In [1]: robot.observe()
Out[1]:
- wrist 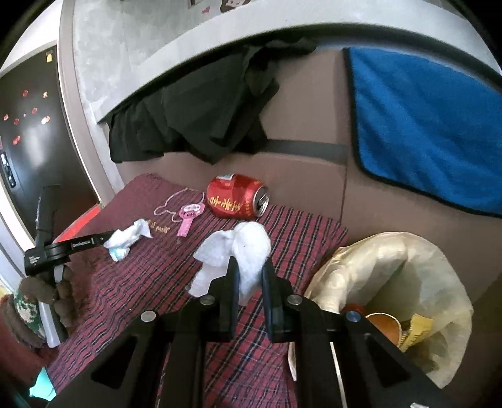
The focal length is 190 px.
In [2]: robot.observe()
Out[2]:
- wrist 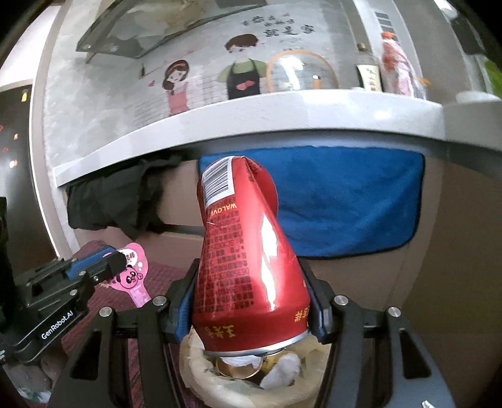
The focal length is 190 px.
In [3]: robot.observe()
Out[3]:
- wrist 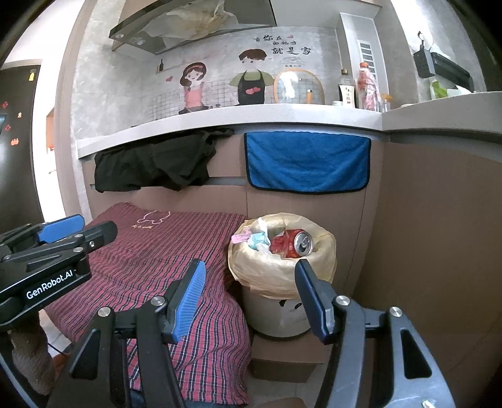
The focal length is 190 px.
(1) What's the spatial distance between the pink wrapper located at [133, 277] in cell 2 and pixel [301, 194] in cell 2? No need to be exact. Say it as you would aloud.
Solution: twenty-three centimetres
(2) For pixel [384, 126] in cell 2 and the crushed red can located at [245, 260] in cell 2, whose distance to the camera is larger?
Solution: pixel [384, 126] in cell 2
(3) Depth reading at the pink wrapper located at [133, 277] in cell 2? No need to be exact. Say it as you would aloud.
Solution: sixteen centimetres
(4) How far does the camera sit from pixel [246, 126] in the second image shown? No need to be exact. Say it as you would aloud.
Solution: twenty-four centimetres
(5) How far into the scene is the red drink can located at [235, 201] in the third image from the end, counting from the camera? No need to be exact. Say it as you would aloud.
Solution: thirty-one centimetres
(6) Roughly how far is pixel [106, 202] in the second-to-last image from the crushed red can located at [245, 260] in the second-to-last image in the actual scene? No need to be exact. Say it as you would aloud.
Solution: forty-eight centimetres
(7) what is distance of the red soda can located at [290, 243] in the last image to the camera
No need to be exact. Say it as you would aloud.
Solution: thirty-eight centimetres
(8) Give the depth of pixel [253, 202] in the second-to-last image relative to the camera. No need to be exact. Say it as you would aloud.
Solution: ten centimetres
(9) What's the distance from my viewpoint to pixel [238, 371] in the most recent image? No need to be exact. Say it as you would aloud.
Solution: twenty-six centimetres
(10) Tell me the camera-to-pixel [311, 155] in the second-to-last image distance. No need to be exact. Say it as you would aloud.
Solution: twenty-four centimetres
